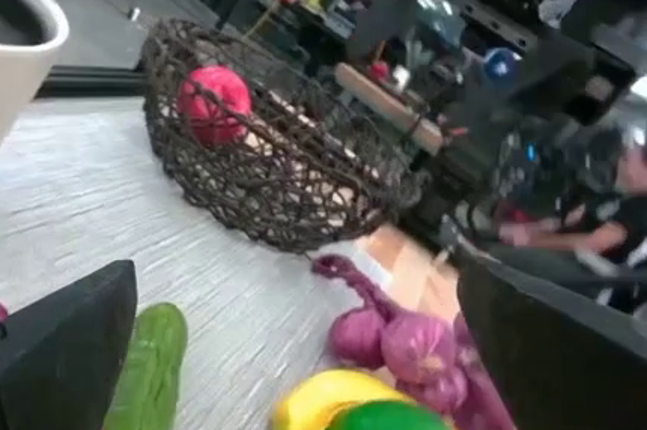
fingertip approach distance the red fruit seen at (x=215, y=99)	26.9cm
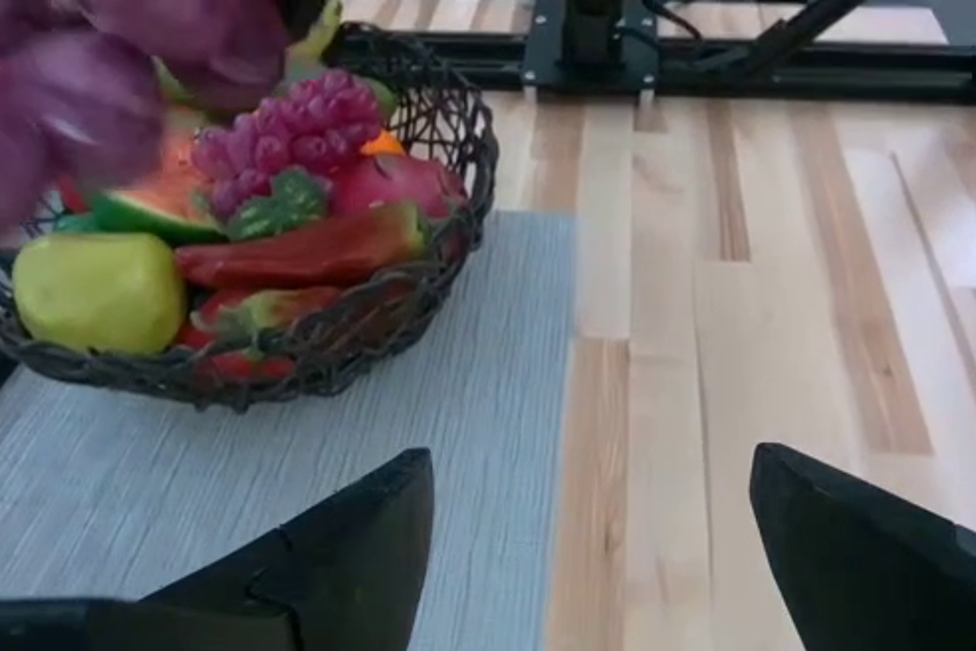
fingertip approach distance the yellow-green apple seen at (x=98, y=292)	20.1cm
